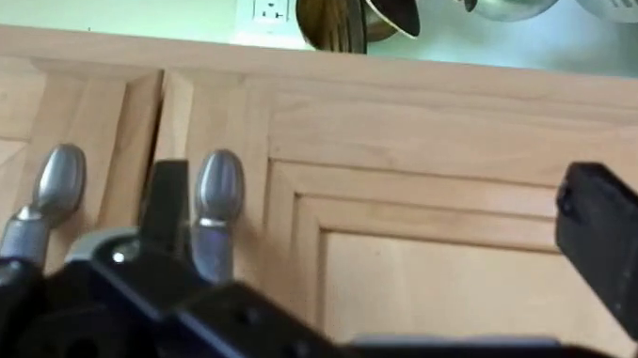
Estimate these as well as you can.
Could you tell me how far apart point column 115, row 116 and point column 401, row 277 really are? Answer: Around 10.8 cm
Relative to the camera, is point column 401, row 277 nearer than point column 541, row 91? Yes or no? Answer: Yes
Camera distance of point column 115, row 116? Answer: Around 22.6 cm
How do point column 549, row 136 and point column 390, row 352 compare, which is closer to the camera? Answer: Point column 390, row 352
